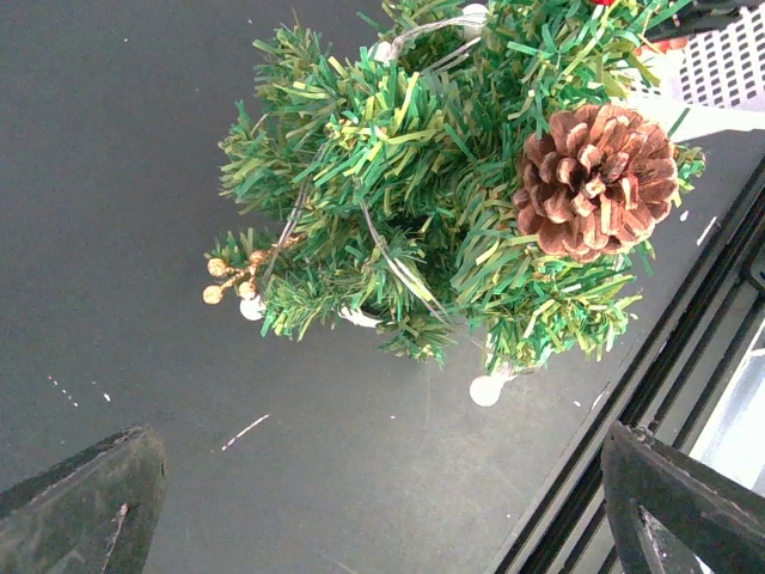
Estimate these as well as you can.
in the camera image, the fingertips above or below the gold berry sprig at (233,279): Below
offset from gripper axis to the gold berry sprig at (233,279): Left 0.074 m, down 0.020 m
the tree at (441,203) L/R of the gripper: Right
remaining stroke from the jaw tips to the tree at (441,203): 0.134 m
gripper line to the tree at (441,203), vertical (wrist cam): Up 0.015 m
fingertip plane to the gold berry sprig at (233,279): 0.130 m
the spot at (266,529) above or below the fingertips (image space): Below
